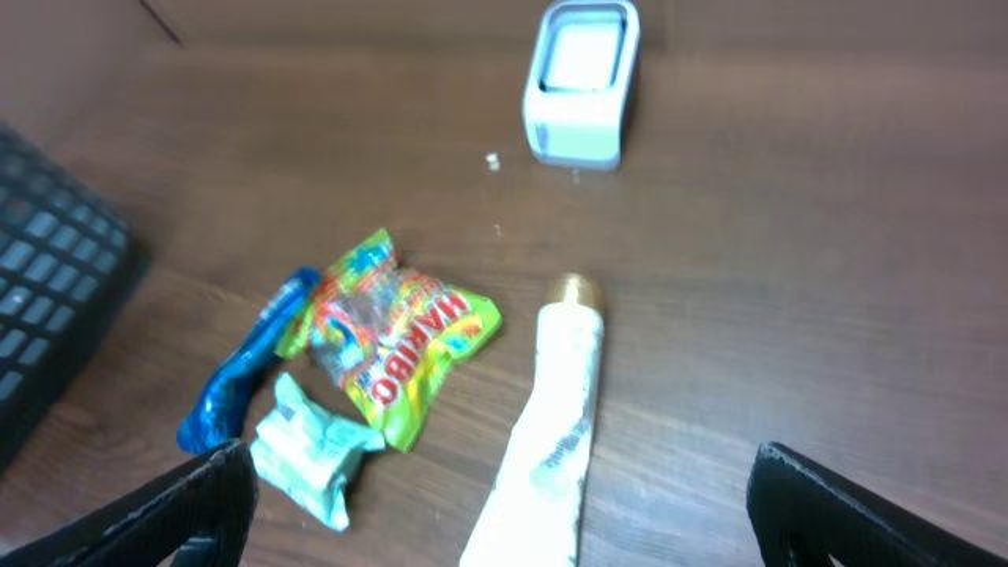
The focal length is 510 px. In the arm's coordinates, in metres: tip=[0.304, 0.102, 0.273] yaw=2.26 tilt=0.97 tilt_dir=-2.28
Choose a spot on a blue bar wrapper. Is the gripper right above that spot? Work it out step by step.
Blue bar wrapper: pixel (214, 419)
Going straight down, the gripper lands at: (608, 542)
Gap right in the picture ≈ -0.311 m
Gap up in the picture ≈ 0.091 m
Picture right, in the arm's axes = (cos(yaw), sin(yaw)) = (cos(2.26), sin(2.26)) = (-0.636, 0.772)
Picture up, in the arm's axes = (-sin(yaw), cos(yaw)) = (-0.772, -0.636)
Move = gap right × picture right + gap up × picture up = -0.311 × (-0.636, 0.772) + 0.091 × (-0.772, -0.636) = (0.128, -0.298) m
New position = tip + move = (0.304, 0.102) + (0.128, -0.298) = (0.432, -0.196) m
Distance to move = √(0.128² + (-0.298)²) = 0.324 m
Lined up (within 0.02 m)? 0.324 ≥ 0.02, so no
